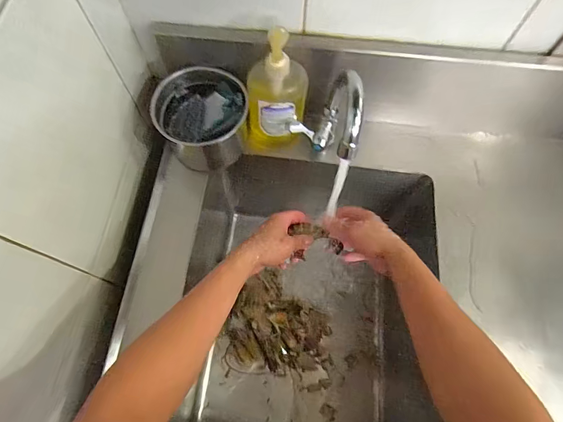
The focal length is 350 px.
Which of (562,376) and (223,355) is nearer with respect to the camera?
(562,376)

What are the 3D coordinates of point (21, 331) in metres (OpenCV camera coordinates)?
(-0.303, 0.141, 0.396)

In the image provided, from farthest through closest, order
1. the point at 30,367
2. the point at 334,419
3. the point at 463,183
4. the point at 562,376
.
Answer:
the point at 334,419, the point at 463,183, the point at 562,376, the point at 30,367

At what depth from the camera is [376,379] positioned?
78.2 centimetres

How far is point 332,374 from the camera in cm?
79.8

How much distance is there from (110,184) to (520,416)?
0.593 meters

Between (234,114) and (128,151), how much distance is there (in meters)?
0.198

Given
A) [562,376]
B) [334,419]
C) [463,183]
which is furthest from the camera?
[334,419]

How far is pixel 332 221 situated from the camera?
20.48 inches

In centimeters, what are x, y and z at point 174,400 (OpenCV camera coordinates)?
(-10.9, 19.2, 35.2)

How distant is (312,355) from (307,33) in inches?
26.36

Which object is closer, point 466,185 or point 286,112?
point 286,112

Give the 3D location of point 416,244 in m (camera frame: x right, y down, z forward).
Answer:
(0.236, 0.059, 0.621)

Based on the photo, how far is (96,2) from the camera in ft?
1.549

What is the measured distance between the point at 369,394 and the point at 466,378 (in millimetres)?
503

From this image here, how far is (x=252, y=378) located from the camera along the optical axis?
0.795 meters

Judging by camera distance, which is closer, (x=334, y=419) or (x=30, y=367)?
(x=30, y=367)

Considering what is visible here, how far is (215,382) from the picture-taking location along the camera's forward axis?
77.8 centimetres

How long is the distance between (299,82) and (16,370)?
54.2 centimetres

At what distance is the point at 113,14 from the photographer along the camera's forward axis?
1.675 ft

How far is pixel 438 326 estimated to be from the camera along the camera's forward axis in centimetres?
37.9

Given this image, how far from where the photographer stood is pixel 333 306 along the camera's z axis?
858 millimetres

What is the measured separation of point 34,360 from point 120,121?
37.0 cm
